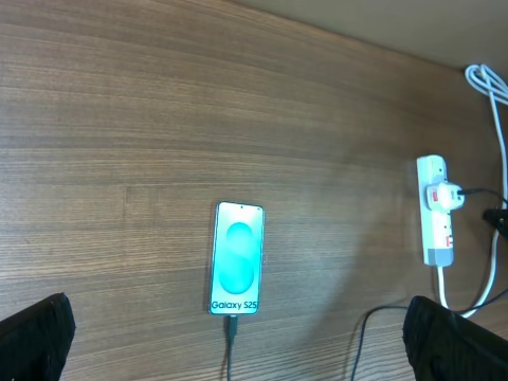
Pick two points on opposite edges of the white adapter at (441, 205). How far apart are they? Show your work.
Real size ≈ 20.4 cm
Opposite edges: (438, 155), (446, 266)
Apparent size = sqrt((446 - 438)^2 + (266 - 155)^2) = 111 px
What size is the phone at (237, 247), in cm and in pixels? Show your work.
Real size ≈ 14.4 cm
Opposite edges: (234, 315), (240, 204)
Apparent size = sqrt((240 - 234)^2 + (315 - 204)^2) = 111 px
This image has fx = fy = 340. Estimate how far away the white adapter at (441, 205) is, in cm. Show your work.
Distance = focal length * real size / apparent size = 340 * 20.4 / 111 = 62.5 cm
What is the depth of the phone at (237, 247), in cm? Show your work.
Distance = focal length * real size / apparent size = 340 * 14.4 / 111 = 44.1 cm
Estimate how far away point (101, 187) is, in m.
0.397
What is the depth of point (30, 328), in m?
0.076
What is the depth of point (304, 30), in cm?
56.6
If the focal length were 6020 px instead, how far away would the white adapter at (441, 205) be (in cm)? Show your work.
Distance = focal length * real size / apparent size = 6020 * 20.4 / 111 = 1106.4 cm
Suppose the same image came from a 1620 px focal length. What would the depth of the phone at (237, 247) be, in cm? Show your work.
Distance = focal length * real size / apparent size = 1620 * 14.4 / 111 = 210.2 cm
